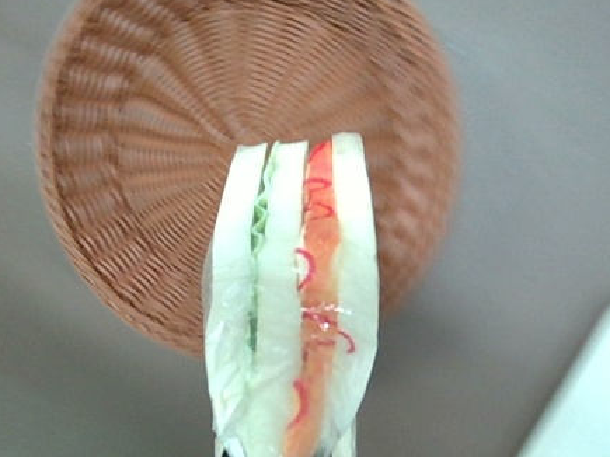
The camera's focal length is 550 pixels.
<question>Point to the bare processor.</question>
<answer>Not found.</answer>
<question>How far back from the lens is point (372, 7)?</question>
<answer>Roughly 13.8 inches.</answer>
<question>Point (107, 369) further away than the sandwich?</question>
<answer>Yep.</answer>
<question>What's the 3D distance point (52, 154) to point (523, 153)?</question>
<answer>Roughly 13.2 inches.</answer>
